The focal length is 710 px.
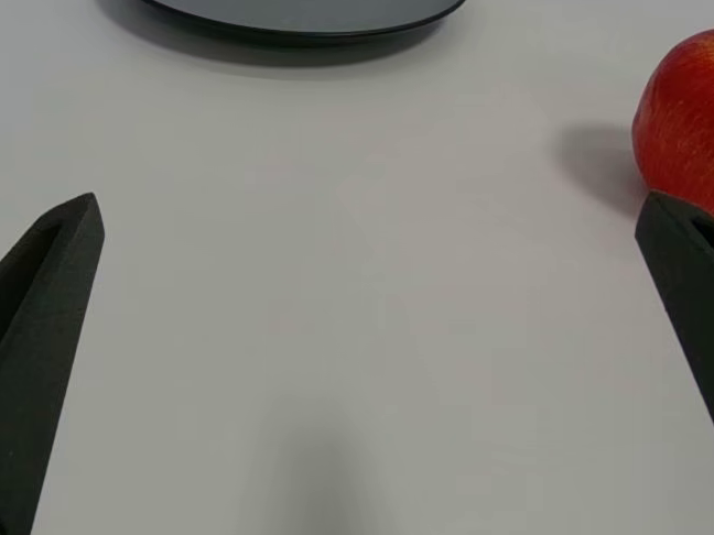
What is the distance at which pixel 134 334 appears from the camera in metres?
0.23

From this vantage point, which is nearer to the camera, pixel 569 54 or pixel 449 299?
pixel 449 299

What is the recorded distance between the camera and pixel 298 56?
38.3cm

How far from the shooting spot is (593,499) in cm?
20.7

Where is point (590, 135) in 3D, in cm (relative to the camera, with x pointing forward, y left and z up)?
(35.4, -11.5, 6.5)

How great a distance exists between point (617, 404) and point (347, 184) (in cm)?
13.8

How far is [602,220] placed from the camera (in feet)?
1.00

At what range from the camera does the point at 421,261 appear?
0.27 meters

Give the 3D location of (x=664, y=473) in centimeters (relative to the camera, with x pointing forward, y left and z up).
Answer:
(21.6, -9.1, -6.1)

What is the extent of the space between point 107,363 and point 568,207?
0.20 m

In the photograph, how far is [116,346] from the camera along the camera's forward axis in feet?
0.74

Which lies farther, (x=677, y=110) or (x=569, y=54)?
(x=569, y=54)

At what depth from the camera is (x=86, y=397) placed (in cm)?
21.1

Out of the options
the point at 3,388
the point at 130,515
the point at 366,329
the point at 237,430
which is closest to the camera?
the point at 3,388

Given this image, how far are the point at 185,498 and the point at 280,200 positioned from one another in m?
0.13

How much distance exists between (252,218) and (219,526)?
5.02 inches

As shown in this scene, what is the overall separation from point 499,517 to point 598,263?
123mm

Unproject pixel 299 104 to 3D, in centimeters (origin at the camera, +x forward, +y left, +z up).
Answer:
(34.6, 2.9, 8.0)

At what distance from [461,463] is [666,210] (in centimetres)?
11.8

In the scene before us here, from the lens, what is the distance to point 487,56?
1.336 ft

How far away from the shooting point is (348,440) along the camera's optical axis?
211mm

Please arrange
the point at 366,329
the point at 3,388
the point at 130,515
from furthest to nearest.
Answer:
the point at 366,329 > the point at 130,515 > the point at 3,388

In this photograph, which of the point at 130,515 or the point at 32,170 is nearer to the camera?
the point at 130,515
